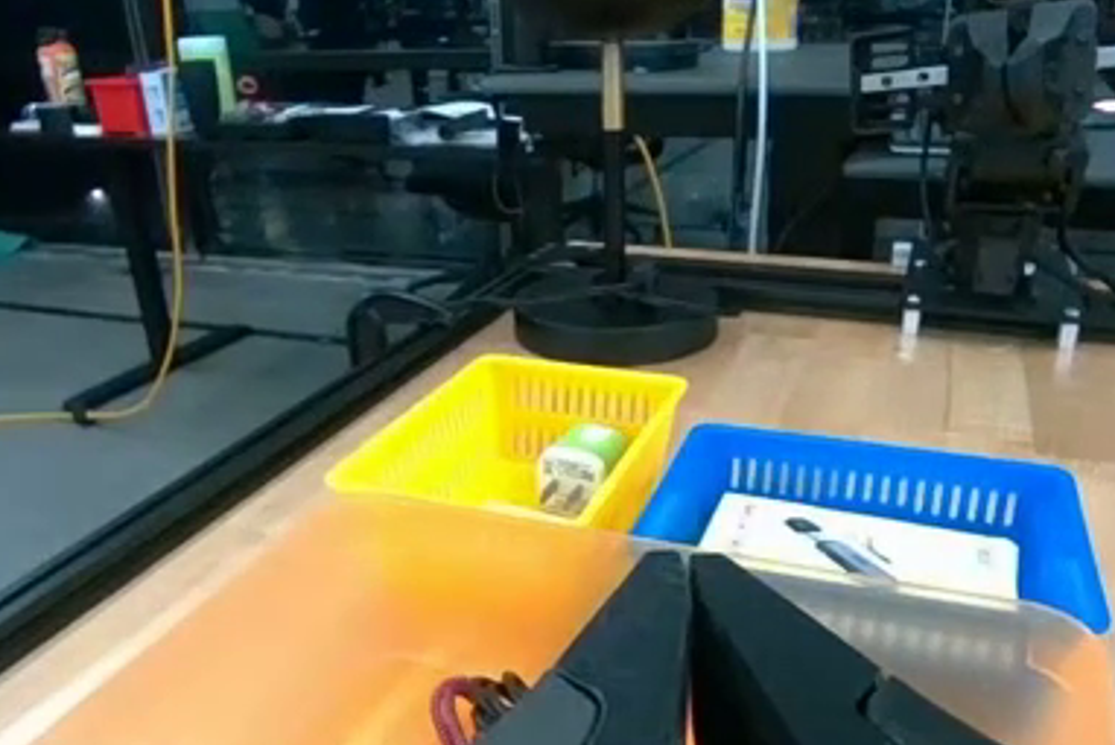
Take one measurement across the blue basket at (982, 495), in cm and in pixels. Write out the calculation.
True span ≈ 15.6 cm
Opposite edges: (672, 464), (1092, 553)
Span in the image = √((1092 − 672)² + (553 − 464)²) = 429 px
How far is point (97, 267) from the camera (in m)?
4.402
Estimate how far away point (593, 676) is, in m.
0.074
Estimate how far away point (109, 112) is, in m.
2.454
